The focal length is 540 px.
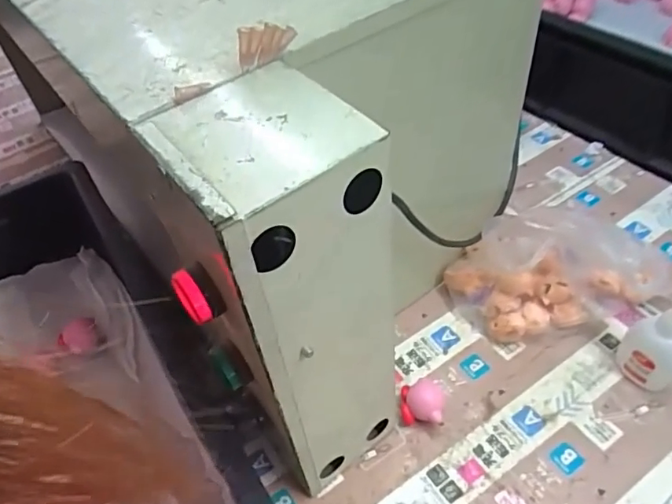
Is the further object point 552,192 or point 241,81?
point 552,192

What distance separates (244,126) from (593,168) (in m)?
0.537

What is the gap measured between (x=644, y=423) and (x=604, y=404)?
0.030 meters

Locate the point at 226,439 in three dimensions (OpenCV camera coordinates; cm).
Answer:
(-7.0, 12.0, 34.6)

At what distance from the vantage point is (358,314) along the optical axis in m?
0.276

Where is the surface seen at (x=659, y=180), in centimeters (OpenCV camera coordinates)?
(36.6, -8.1, 61.3)

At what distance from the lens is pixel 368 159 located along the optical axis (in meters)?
0.218

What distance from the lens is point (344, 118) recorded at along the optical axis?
223 millimetres

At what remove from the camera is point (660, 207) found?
583 millimetres

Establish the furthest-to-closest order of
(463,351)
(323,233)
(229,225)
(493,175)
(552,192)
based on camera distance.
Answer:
(552,192) → (493,175) → (463,351) → (323,233) → (229,225)

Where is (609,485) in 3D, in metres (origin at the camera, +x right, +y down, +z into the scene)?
(0.197, 0.168, 0.388)

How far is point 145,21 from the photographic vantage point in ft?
1.006

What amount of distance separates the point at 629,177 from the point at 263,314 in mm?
547

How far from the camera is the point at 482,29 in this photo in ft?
1.282

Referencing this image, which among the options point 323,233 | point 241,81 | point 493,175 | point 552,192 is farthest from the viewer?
point 552,192

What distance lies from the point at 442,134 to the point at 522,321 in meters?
0.196

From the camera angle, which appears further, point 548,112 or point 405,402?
point 548,112

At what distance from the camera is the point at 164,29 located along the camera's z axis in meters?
0.297

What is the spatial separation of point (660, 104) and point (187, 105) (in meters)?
0.622

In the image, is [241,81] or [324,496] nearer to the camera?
[241,81]

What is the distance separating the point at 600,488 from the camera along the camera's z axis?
38.8cm

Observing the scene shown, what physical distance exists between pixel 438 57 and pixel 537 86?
35.1 centimetres

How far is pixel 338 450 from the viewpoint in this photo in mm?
371
